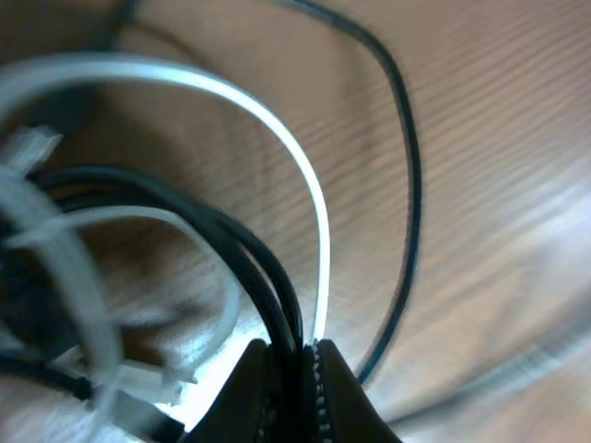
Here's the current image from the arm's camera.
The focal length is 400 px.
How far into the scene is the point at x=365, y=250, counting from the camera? 167mm
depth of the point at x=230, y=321 143mm
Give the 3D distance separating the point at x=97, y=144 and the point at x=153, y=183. 21mm
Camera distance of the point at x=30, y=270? 113mm
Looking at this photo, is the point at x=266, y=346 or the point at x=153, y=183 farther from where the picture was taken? the point at x=153, y=183
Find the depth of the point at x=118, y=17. 122mm
